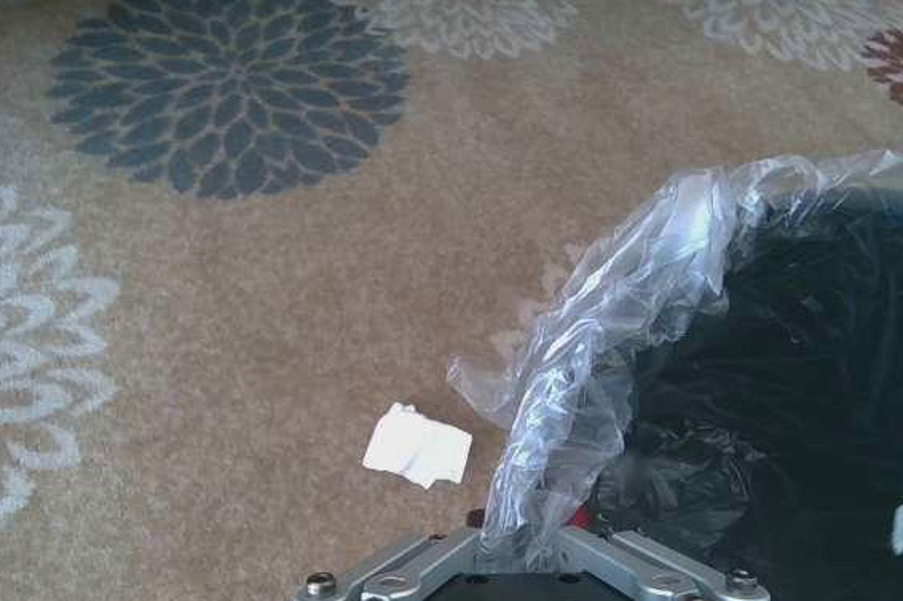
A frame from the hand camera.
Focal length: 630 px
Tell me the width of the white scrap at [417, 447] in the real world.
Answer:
51 millimeters
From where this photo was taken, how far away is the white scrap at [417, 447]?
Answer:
504 millimeters
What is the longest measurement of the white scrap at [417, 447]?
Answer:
77 millimeters
